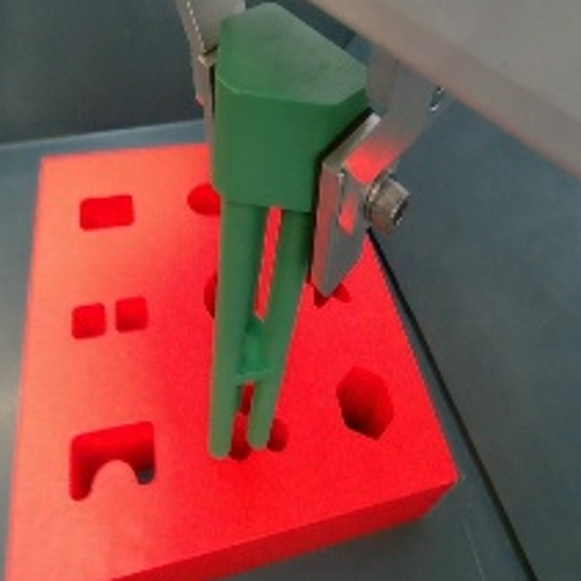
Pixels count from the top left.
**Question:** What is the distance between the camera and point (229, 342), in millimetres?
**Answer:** 161 mm.

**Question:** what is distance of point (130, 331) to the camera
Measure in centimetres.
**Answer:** 24.9 cm.

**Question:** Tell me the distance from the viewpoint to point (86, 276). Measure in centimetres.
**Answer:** 26.2 cm.

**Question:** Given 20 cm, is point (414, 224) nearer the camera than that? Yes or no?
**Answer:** No.

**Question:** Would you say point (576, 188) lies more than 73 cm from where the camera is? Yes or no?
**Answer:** No.

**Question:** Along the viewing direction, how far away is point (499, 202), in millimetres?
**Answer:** 329 mm.

